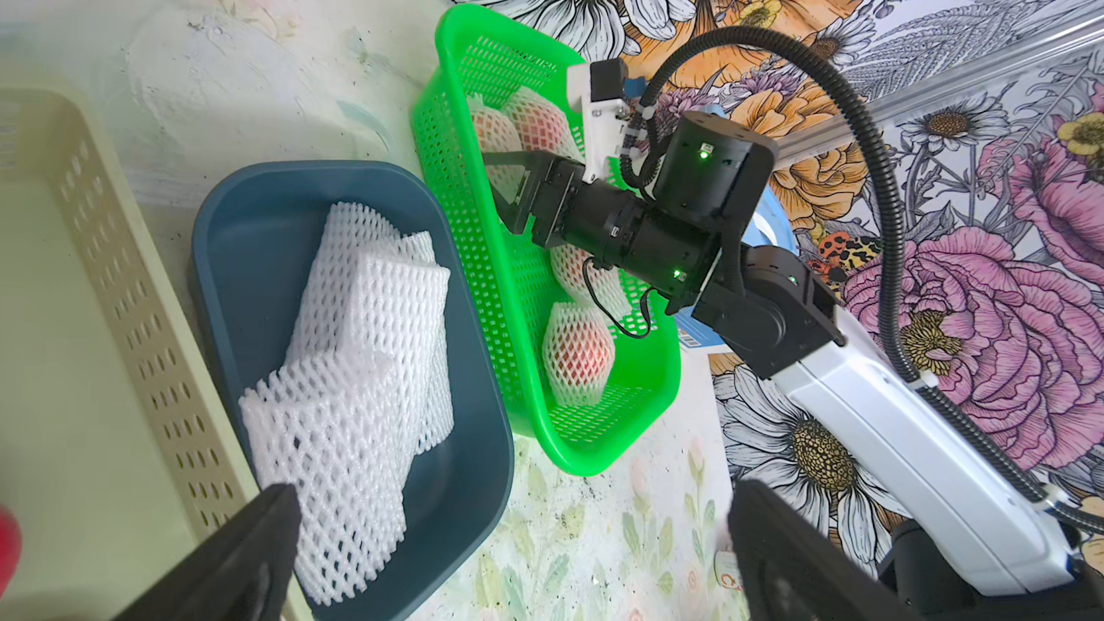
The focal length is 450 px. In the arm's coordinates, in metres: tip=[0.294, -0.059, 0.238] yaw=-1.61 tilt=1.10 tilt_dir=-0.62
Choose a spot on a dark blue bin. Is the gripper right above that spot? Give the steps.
Dark blue bin: pixel (262, 218)
Spot straight below the gripper: (257, 476)
Error right in the picture ≈ 0.000 m
Error up in the picture ≈ 0.142 m
Picture right, in the arm's axes = (cos(yaw), sin(yaw)) = (cos(-1.61), sin(-1.61)) = (-0.039, -0.999)
Picture up, in the arm's axes = (-sin(yaw), cos(yaw)) = (0.999, -0.039)
Move = error right * picture right + error up * picture up = 0.000 * (-0.039, -0.999) + 0.142 * (0.999, -0.039) = (0.142, -0.006) m
Target = tip + move = (0.294, -0.059) + (0.142, -0.006) = (0.436, -0.065) m
Length of the move = sqrt(0.142^2 + (-0.006)^2) = 0.142 m
Lined up (within 0.02 m)? 0.142 >= 0.02, so no
